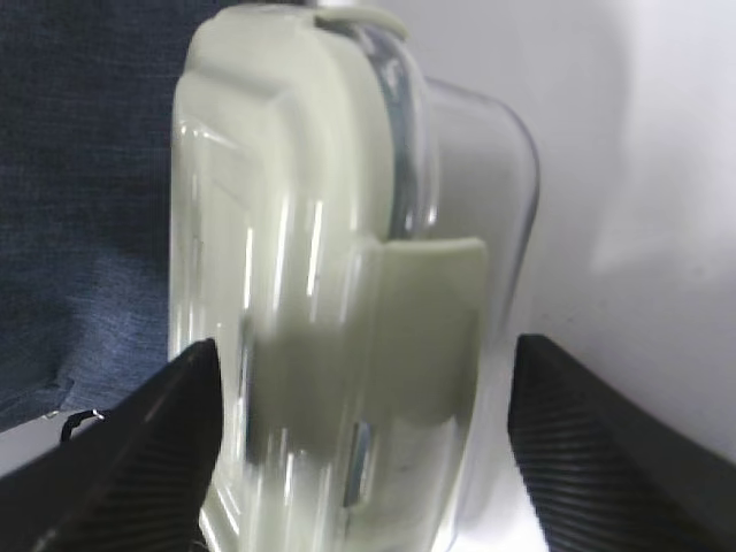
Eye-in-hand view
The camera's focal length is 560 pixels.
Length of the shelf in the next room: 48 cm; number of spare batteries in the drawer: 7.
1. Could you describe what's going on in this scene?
A close-up shows a shiny, pale greenish-white object with a clear plastic-like part, lying between two dark, blurry gripper fingers. Behind it are a dark blue fabric on the left and a plain whitish surface on the right.
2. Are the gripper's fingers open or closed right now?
Partly open, around an object
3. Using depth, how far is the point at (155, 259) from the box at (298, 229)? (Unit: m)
0.139
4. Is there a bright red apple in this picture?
No, there is no red apple in the picture.
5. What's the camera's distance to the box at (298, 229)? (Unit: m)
0.098
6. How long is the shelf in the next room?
The shelf in the next room is 48 cm long.
